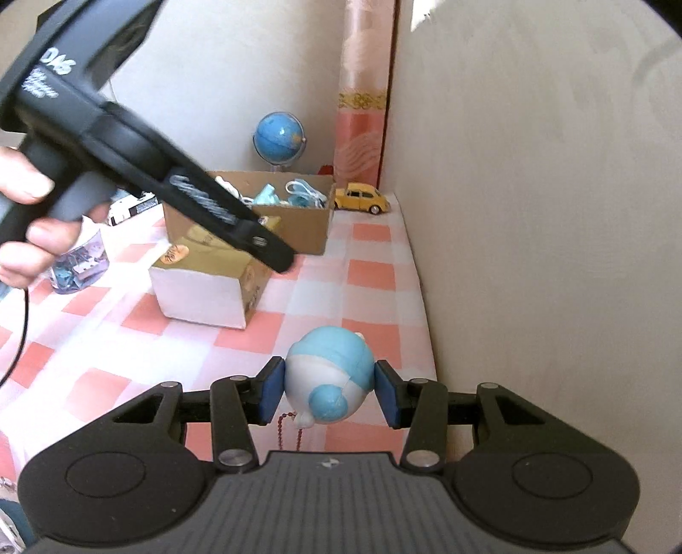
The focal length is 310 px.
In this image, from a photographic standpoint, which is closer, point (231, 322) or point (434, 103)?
point (231, 322)

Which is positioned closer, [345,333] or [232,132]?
[345,333]

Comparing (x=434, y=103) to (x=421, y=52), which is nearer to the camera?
(x=434, y=103)

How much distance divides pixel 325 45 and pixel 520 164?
4.209ft

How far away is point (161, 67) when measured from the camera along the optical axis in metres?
1.05

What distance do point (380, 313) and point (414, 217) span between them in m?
0.20

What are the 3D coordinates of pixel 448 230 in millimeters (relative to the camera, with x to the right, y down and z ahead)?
(115, -60, 289)

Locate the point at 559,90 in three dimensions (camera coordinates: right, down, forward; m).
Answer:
(0.115, -0.101, 0.103)

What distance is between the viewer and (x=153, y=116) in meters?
1.20

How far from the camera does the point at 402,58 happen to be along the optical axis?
601 millimetres

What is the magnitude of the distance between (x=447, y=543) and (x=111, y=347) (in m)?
0.31

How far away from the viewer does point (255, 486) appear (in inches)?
1.84

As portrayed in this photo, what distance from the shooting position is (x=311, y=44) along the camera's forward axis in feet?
3.34

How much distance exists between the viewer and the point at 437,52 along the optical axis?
1.041ft

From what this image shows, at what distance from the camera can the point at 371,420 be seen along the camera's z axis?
0.21 meters

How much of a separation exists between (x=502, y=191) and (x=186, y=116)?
58.79 inches

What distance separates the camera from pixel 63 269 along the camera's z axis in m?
0.29

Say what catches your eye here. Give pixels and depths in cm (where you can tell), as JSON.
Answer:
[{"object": "yellow toy car", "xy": [362, 197], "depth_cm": 51.7}, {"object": "gold box", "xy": [212, 272], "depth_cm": 25.4}, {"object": "blue globe", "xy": [279, 139], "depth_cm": 108.7}, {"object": "red bead string", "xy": [280, 432]}]
